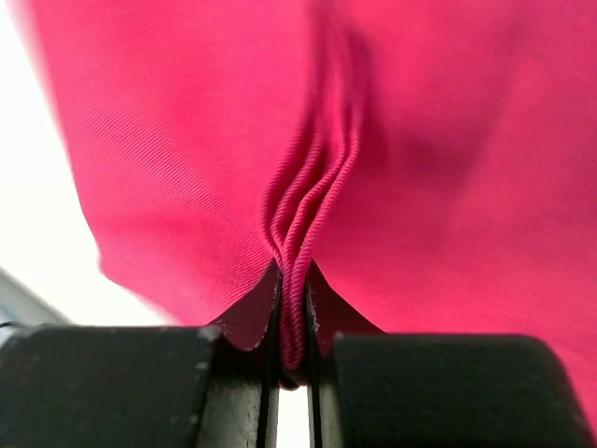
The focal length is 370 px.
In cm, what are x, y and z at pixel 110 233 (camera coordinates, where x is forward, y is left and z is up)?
(19.3, 10.1, -0.5)

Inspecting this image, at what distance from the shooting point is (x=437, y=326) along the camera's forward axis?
17.5cm

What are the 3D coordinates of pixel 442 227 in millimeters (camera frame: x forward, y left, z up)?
(161, -63, -2)

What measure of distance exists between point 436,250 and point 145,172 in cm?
14.0

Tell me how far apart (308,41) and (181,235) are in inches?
4.16

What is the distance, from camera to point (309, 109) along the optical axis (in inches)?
6.33

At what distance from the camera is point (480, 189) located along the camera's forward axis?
0.488ft

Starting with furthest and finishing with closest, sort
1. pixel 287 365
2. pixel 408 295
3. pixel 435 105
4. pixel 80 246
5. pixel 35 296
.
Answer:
pixel 35 296, pixel 80 246, pixel 408 295, pixel 435 105, pixel 287 365

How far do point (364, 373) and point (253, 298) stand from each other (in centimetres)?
7.0

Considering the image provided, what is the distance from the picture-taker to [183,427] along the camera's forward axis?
0.109 ft

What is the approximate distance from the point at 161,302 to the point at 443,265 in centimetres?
14.6

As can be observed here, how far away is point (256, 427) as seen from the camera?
0.229ft

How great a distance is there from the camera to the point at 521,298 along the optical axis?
0.16m

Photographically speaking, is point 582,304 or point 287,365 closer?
point 287,365

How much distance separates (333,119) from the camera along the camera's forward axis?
156mm

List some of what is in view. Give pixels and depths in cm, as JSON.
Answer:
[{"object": "cloth", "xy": [303, 201], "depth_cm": 14.0}]

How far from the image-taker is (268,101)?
6.62 inches

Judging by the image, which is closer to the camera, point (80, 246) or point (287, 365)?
point (287, 365)
